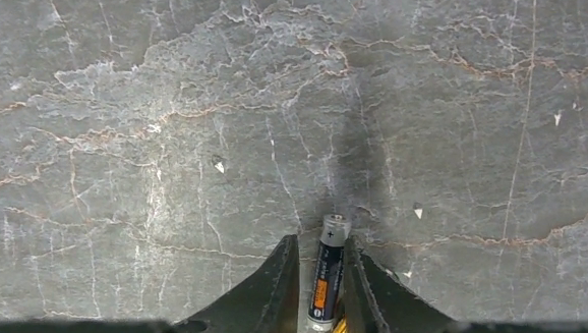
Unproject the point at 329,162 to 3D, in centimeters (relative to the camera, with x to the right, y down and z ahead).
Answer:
(1.3, -0.1, 15.3)

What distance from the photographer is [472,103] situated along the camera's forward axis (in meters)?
0.147

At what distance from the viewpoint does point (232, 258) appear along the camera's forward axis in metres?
0.162

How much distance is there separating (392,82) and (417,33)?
0.018m

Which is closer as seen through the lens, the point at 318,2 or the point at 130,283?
the point at 318,2

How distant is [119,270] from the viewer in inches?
6.49

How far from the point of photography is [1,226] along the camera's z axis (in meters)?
0.164

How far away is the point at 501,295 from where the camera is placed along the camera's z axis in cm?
15.8

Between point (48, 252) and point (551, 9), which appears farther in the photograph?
point (48, 252)

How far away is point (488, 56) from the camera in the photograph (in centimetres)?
14.4

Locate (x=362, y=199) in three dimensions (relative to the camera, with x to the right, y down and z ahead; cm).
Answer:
(2.5, 1.2, 15.5)

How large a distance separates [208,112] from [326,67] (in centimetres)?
4.3

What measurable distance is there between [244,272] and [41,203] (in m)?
0.076

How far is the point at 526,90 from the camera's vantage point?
0.145 metres

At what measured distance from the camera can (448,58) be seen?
14.5 centimetres

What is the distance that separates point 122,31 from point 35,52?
0.030 meters

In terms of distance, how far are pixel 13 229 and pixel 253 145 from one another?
93 millimetres

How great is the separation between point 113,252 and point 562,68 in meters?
0.170

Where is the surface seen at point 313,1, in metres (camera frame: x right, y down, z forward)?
(0.007, -0.053, 0.145)

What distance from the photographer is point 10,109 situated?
0.513ft
